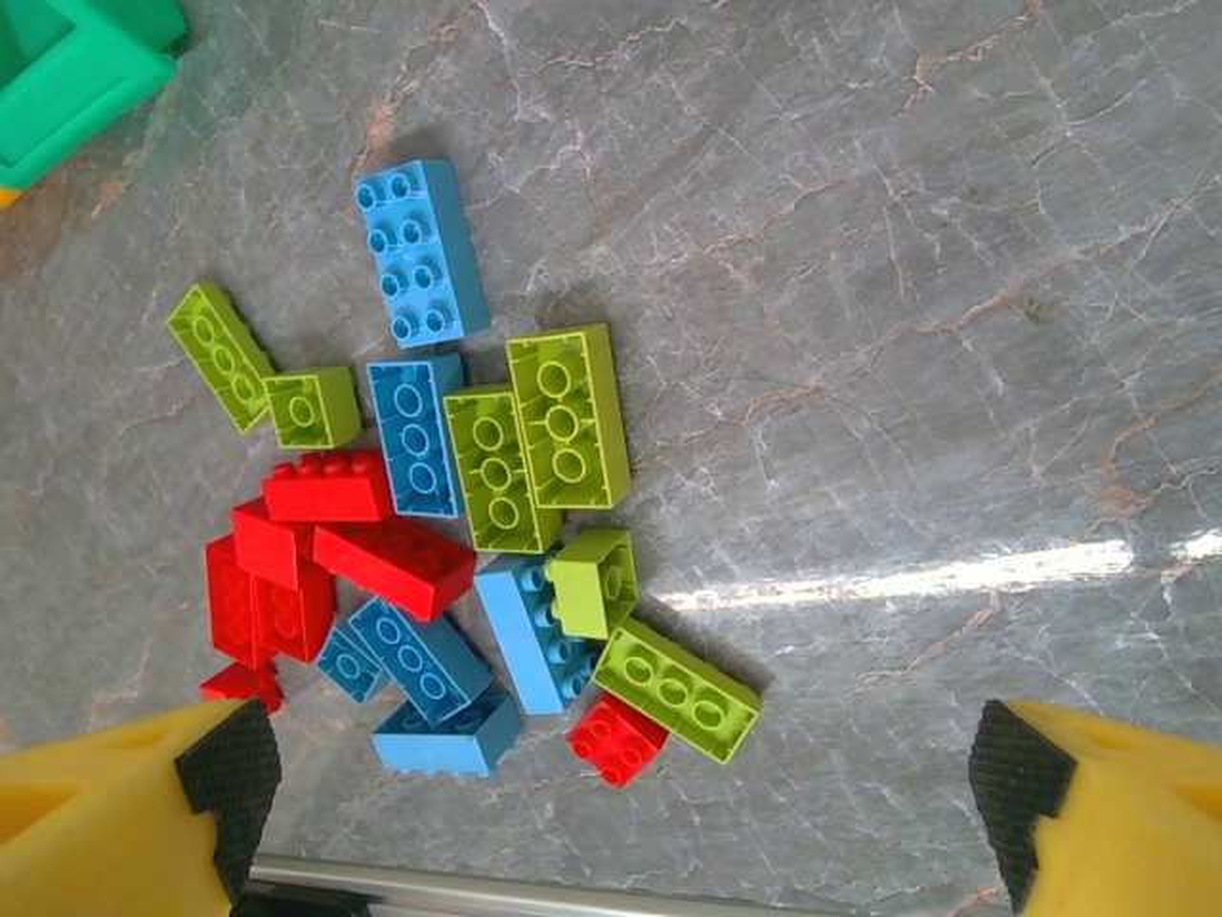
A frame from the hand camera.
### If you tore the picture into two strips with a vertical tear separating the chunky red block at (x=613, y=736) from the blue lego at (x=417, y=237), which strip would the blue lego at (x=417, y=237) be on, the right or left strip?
left

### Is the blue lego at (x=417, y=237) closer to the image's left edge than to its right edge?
yes

